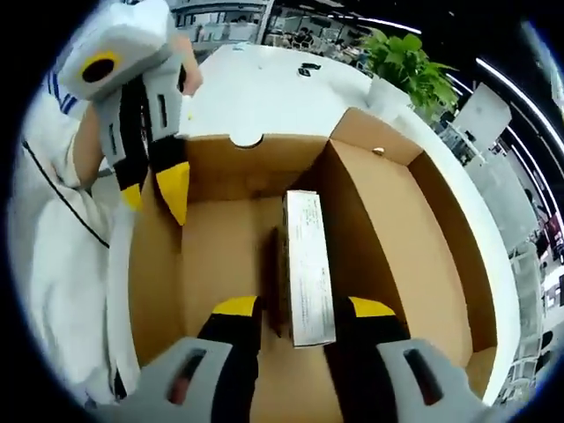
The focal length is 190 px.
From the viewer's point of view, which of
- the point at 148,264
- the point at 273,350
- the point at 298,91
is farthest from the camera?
the point at 298,91

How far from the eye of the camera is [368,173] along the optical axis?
0.160 m

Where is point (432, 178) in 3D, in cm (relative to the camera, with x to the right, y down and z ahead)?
(18.5, -5.0, 20.2)

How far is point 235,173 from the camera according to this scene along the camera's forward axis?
16.9 centimetres

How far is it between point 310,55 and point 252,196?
1.436 metres

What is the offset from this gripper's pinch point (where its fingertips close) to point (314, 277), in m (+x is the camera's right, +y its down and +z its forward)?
(0.000, -0.014, -0.010)

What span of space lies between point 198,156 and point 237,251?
0.099 m

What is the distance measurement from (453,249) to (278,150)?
0.784ft

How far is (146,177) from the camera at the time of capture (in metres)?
0.096

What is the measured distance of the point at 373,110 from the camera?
54.1 centimetres

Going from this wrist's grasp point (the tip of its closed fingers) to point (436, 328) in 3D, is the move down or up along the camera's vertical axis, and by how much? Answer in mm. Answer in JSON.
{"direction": "down", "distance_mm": 35}

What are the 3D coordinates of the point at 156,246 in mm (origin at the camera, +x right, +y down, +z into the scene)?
(-104, 23, 107)

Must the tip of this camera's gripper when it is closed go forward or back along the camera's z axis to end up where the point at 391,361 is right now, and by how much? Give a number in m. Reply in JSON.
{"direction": "back", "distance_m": 0.084}

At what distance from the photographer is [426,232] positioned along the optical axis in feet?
0.526

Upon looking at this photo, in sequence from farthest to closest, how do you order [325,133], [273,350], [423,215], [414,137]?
1. [414,137]
2. [325,133]
3. [423,215]
4. [273,350]

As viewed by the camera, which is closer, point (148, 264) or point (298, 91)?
point (148, 264)

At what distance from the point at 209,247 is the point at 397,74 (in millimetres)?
640

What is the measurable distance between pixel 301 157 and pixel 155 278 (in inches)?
6.47

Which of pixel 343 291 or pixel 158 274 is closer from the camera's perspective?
pixel 158 274

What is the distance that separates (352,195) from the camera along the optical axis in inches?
5.47

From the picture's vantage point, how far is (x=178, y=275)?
0.473 feet

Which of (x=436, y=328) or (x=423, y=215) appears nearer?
(x=436, y=328)

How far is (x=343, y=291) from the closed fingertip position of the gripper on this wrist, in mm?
33

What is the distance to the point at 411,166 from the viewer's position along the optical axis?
228 millimetres

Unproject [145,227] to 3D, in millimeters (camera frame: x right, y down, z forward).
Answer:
(-101, 9, 93)

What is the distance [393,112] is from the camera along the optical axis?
20.39 inches

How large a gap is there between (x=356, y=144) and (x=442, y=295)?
176 mm
